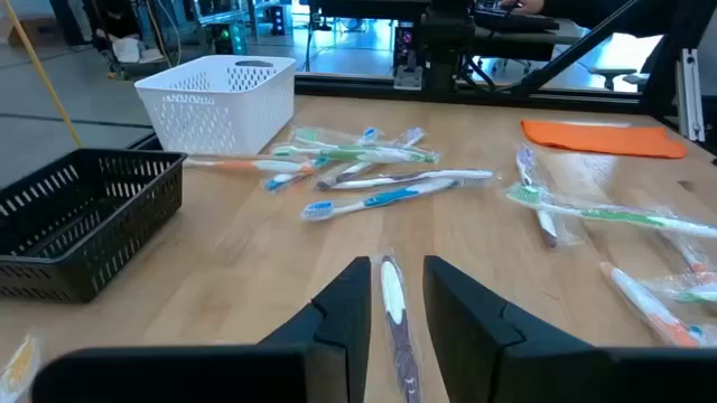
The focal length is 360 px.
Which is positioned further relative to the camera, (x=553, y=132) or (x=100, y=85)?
(x=100, y=85)

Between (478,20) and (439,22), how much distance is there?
544 mm

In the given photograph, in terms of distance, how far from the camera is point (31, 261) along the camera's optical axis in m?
0.219

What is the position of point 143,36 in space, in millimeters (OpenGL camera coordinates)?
(-2528, 1962, -4174)

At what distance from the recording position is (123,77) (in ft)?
13.112

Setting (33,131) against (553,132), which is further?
(33,131)

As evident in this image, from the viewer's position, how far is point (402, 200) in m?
0.373

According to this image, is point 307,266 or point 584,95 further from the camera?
point 584,95

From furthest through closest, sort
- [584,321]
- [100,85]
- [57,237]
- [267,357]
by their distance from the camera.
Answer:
[100,85], [57,237], [584,321], [267,357]

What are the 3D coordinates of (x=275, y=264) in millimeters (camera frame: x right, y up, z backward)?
(-69, -48, -290)

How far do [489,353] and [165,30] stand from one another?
5.205 metres

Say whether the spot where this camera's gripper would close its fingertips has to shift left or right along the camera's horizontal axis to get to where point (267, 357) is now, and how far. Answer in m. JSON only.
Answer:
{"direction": "left", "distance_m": 0.019}

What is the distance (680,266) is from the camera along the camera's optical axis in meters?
0.288

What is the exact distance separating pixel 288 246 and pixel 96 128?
320.5 centimetres

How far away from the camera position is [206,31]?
14.555 ft

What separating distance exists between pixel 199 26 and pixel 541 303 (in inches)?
203.07

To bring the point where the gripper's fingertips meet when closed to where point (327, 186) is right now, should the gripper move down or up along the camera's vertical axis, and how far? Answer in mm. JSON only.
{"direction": "up", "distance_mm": 39}

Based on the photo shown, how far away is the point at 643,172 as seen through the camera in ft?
1.412

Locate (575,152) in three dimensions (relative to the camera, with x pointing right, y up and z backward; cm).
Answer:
(28.4, 7.0, -47.9)

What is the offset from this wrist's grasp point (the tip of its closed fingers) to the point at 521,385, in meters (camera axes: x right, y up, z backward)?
(0.013, -0.007, 0.057)

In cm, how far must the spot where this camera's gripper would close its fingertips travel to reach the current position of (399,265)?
18.4

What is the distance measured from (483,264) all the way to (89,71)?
541.2cm

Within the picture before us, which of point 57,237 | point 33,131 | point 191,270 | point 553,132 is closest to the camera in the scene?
point 191,270

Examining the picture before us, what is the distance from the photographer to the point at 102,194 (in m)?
0.358

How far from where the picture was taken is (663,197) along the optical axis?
38.3 cm

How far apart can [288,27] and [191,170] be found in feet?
17.505

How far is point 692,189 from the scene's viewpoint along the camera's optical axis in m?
0.397
